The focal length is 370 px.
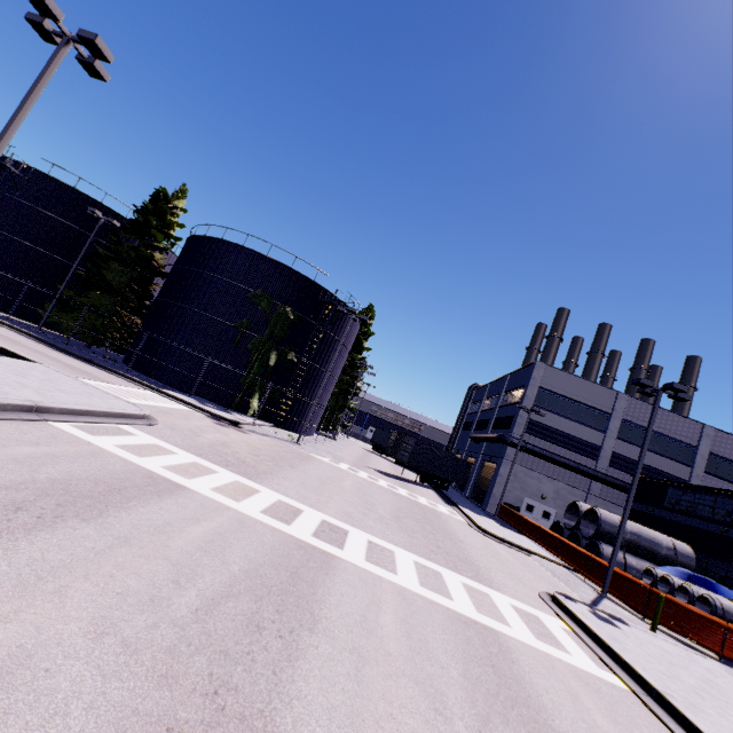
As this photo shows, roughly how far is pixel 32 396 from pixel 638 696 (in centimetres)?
1567

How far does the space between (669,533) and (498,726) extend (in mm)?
29106

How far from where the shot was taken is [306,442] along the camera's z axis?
92.2 ft

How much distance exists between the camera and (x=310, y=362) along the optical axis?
103ft

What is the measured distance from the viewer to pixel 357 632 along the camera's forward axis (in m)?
5.57

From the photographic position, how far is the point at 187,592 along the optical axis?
4.84 metres

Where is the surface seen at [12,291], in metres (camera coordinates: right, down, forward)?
(-29.64, -6.27, 30.64)

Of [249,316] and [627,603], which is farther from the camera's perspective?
[249,316]

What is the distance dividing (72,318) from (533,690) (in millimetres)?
35402

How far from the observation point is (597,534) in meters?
21.6

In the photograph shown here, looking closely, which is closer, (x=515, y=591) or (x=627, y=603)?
(x=515, y=591)

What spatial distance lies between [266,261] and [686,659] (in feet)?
99.8

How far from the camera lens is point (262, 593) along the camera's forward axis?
18.2 feet

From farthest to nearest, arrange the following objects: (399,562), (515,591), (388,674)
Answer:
(515,591) > (399,562) > (388,674)

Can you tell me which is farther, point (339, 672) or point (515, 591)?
point (515, 591)

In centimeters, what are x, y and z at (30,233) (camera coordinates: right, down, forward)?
(-2849, -1131, 3106)

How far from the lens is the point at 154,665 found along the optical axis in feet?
11.6

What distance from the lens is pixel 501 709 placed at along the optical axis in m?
5.15

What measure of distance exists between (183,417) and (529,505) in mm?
30436

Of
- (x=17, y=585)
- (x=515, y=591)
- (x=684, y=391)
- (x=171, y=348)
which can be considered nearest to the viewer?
(x=17, y=585)

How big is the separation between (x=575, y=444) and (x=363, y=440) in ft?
164

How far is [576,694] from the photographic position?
6.50 metres

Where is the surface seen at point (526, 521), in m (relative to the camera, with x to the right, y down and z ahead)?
(11.65, 11.31, 26.72)
